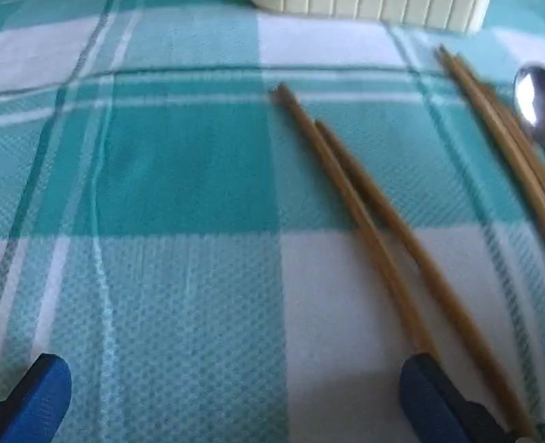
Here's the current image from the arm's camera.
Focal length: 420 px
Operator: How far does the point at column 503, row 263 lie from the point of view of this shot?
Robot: 13.7 centimetres.
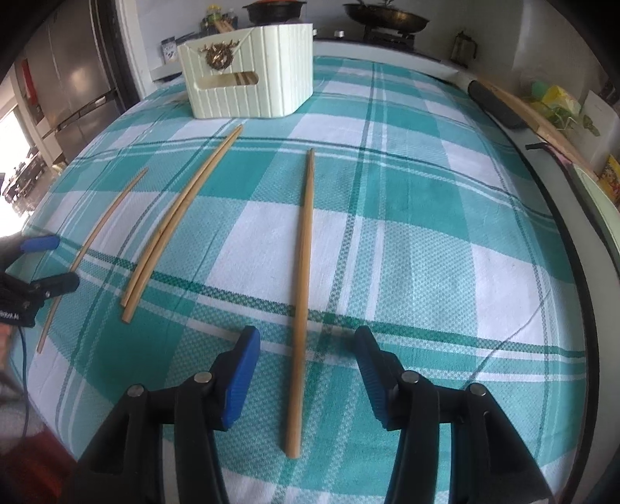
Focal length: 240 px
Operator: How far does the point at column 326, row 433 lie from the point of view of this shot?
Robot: 9.8 centimetres.
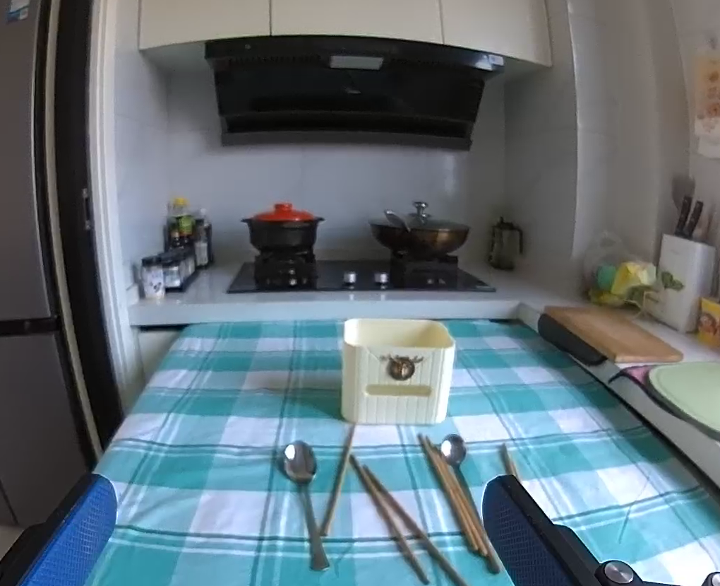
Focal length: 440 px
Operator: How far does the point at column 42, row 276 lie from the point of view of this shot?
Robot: 87.7 centimetres.
